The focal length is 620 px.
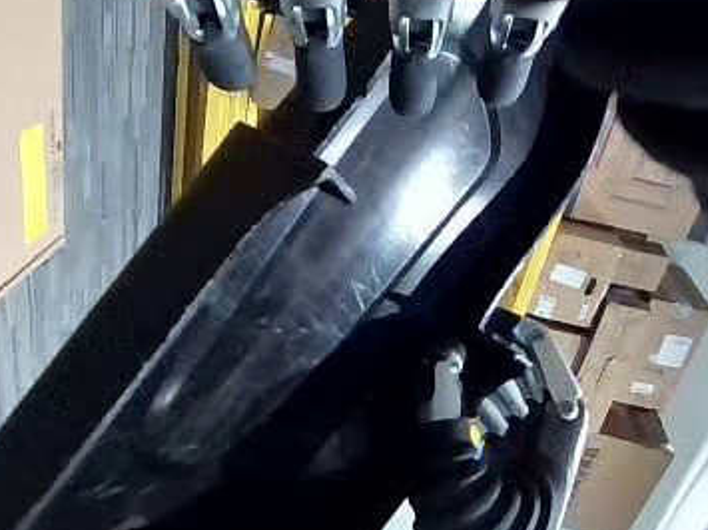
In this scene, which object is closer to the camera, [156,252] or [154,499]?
[156,252]

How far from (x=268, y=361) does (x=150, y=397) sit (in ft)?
0.16

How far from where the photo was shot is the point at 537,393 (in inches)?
11.53

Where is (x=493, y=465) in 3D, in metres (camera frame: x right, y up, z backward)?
(0.063, -0.089, -0.280)

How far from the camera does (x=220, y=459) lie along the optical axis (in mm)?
286

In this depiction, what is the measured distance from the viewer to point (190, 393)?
0.25 meters

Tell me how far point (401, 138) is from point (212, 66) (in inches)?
4.18

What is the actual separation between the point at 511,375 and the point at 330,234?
0.12m

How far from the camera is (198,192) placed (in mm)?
196

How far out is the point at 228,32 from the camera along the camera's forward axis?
136 millimetres

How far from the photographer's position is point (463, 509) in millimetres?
268

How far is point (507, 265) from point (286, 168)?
154 mm

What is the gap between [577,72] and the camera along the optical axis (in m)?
0.10

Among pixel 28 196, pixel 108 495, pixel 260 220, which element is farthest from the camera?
pixel 28 196

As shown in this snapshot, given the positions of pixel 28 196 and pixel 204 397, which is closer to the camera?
pixel 204 397

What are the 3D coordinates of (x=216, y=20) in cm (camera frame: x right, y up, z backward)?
(-2.9, 5.1, -13.0)

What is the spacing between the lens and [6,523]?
19.2 centimetres

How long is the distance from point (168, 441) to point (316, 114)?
15.1cm

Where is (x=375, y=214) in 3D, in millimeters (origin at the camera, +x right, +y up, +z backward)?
(9, 21, -258)

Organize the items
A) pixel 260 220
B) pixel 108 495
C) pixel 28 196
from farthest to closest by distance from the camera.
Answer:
pixel 28 196 > pixel 108 495 > pixel 260 220

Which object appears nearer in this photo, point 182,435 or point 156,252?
point 156,252

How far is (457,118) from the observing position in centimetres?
25.6

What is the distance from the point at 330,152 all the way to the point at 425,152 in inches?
3.04
